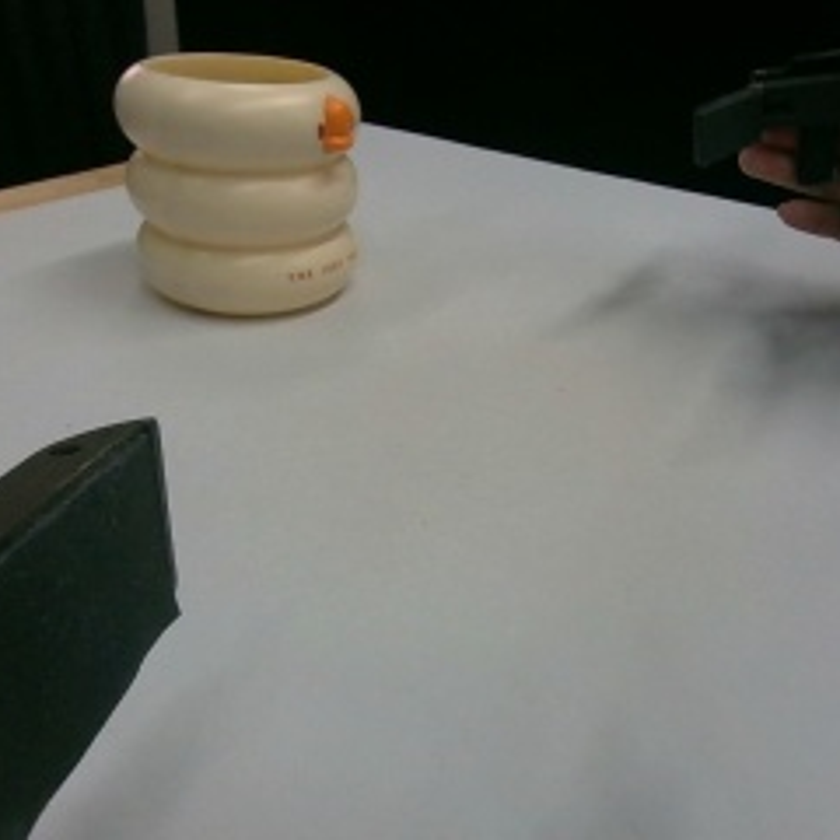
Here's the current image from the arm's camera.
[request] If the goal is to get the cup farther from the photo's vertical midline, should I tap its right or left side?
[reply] Right.
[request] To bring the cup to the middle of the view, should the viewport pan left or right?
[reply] Left.
